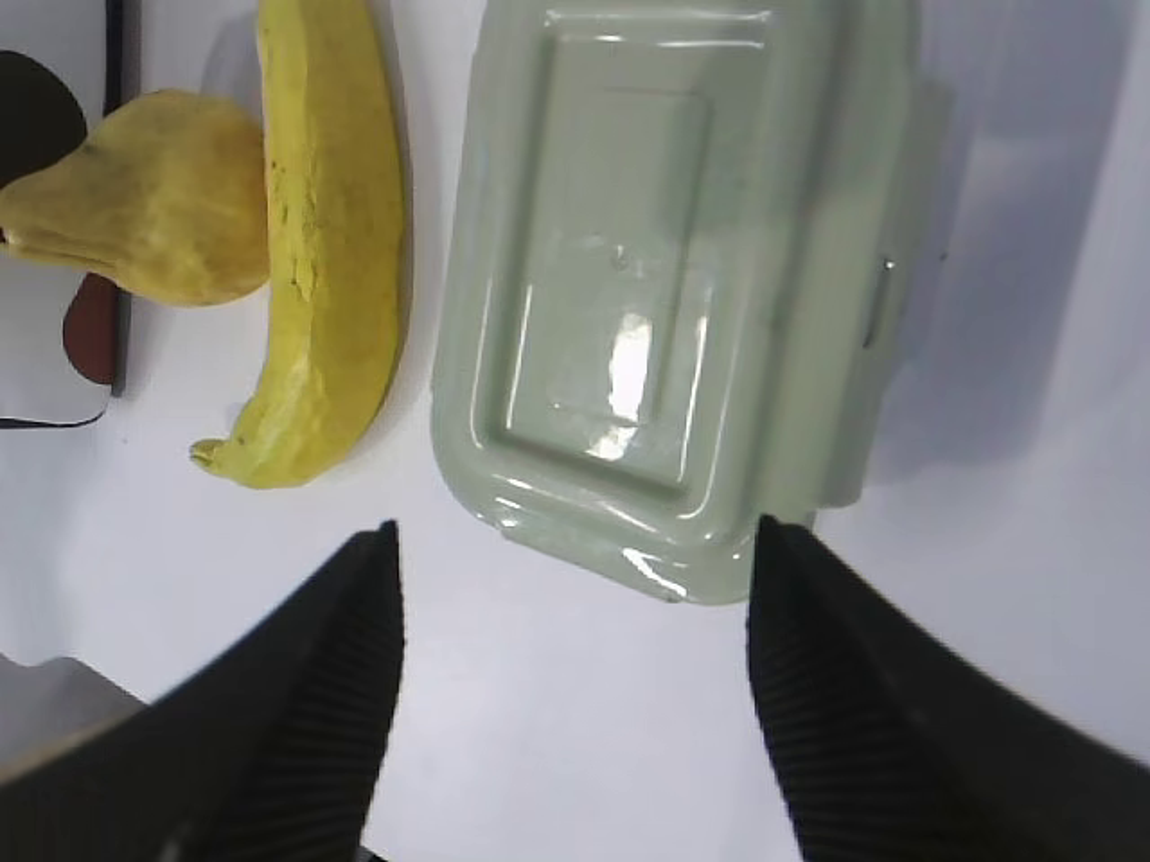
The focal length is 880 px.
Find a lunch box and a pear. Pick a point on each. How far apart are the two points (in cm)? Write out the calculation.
Lunch box: at (665, 288), depth ≈ 18.5 cm
Pear: at (153, 227), depth ≈ 28.8 cm
Difference across the image ≈ 15.9 cm
Depth difference = 28.8 − 18.5 = 10.3 cm
Distance = √(difference across the image² + depth difference²) = √(15.9² + 10.3²) = 18.9 cm
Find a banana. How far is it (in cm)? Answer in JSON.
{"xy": [324, 234], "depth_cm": 27.5}
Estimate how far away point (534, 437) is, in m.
0.206
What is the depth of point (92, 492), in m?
0.417
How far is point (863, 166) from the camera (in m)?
0.166
